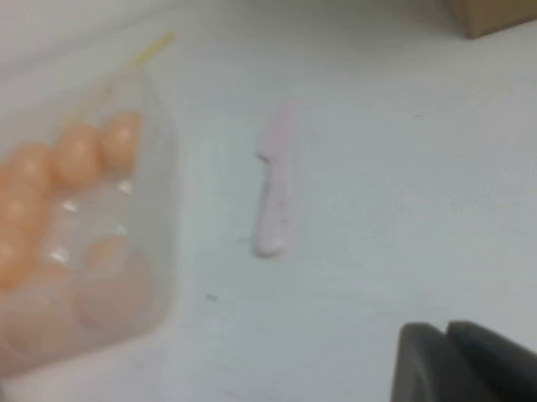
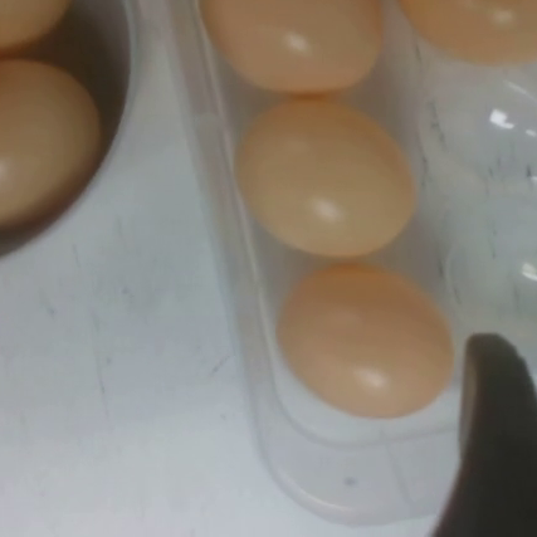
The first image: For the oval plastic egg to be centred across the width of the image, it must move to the right.
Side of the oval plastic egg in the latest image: right.
